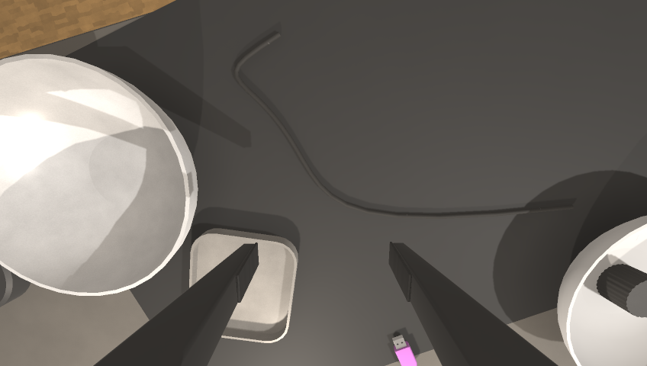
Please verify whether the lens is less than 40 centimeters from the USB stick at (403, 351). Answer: yes
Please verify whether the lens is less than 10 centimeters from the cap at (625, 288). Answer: no
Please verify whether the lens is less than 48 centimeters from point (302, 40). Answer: yes
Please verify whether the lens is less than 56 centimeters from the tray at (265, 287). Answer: yes
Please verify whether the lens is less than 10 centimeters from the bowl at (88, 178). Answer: no
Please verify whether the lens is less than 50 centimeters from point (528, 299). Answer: yes
